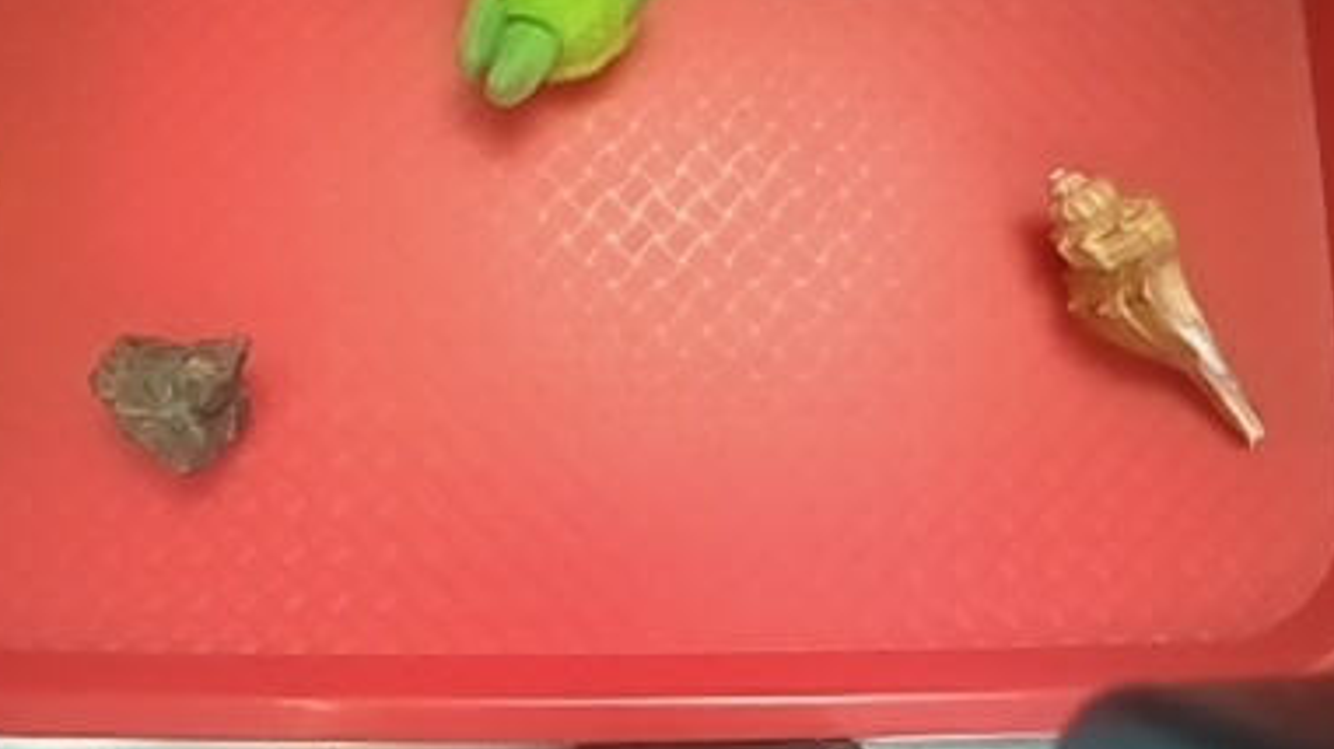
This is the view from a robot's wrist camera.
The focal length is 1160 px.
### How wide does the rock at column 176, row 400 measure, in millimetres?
I'd say 32 millimetres.

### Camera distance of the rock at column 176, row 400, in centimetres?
Somewhere near 25.7 centimetres.

